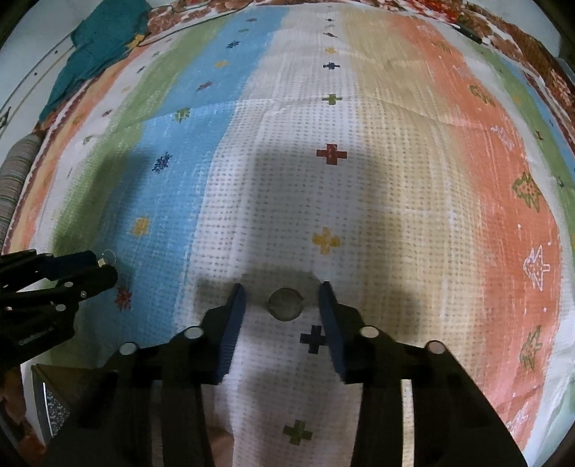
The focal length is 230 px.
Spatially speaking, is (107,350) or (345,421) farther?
(107,350)

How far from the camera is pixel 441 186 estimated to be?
0.128m

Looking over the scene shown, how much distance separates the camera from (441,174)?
0.130 metres

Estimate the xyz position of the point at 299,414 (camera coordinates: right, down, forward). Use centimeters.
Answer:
(0.7, 9.8, 9.5)

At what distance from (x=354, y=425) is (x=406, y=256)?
10.2 cm

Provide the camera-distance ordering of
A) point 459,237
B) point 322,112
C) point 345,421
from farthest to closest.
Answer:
1. point 322,112
2. point 459,237
3. point 345,421

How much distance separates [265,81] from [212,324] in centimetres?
21.3

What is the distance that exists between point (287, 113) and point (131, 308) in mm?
190

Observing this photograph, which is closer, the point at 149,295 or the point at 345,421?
the point at 345,421

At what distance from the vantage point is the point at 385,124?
14.8cm

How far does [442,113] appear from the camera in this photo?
0.150 metres

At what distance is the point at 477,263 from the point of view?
11.0 cm

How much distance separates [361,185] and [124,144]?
244 mm

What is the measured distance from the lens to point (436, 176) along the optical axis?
0.130m

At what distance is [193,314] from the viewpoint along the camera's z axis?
0.407 feet

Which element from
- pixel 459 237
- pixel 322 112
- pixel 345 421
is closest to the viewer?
pixel 345 421

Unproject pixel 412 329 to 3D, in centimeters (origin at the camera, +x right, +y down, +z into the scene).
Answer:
(7.0, 5.3, 10.5)

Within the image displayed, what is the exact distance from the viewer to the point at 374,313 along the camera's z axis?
11.1 centimetres

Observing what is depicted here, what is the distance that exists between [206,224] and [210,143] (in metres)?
0.071

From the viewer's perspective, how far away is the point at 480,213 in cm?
12.0

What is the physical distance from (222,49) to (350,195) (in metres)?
0.297

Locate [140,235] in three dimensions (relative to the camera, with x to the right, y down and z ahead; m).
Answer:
(-0.112, 0.001, 0.149)

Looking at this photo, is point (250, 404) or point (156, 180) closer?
point (250, 404)
